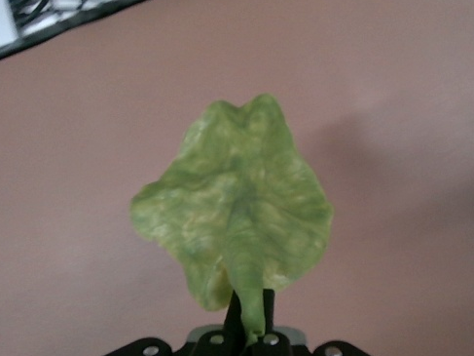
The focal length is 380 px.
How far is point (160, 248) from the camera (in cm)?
38.9
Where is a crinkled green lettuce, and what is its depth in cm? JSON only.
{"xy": [239, 209], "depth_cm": 15.8}
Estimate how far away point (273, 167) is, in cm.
16.5
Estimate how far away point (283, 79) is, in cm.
39.2
